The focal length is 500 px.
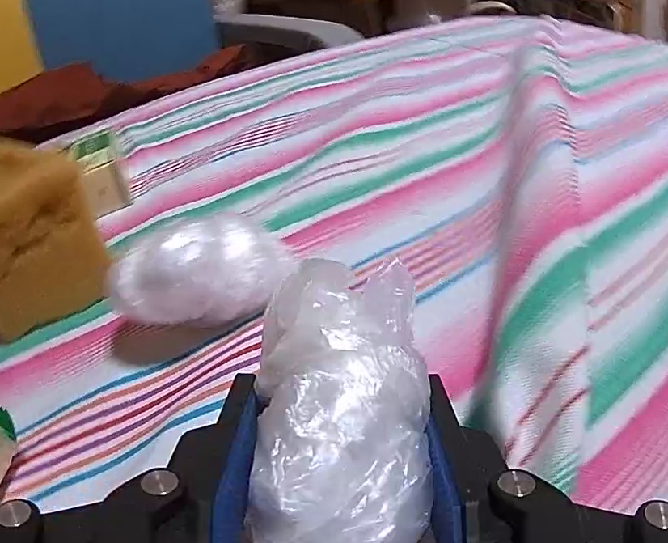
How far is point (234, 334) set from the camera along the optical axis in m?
0.168

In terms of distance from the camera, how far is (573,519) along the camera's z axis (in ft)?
0.215

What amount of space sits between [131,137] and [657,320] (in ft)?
1.207

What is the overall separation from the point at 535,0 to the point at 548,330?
1.740 m

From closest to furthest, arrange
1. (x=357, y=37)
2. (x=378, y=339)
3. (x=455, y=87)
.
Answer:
1. (x=378, y=339)
2. (x=455, y=87)
3. (x=357, y=37)

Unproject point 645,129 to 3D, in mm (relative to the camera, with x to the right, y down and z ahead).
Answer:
(196, -88, 260)

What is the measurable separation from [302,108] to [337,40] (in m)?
0.348

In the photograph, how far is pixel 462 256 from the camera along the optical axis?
0.185 m

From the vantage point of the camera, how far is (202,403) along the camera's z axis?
0.145m

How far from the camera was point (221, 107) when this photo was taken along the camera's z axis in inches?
15.04

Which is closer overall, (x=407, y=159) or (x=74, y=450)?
(x=74, y=450)

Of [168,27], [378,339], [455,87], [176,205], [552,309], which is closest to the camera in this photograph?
[378,339]

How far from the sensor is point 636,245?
17.1 cm

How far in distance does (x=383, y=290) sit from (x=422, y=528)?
0.055 m

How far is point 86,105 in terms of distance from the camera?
0.511 meters

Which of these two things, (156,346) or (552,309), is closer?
(552,309)

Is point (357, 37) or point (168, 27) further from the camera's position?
point (168, 27)

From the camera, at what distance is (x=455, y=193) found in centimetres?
22.3

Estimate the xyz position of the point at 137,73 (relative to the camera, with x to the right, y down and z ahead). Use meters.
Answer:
(-0.392, -0.391, 0.878)

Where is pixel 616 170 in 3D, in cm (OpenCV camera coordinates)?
(14.4, -5.1, 22.1)

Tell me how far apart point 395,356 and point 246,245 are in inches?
3.03

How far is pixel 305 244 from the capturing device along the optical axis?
0.684 feet

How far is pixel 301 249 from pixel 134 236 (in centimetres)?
9.4
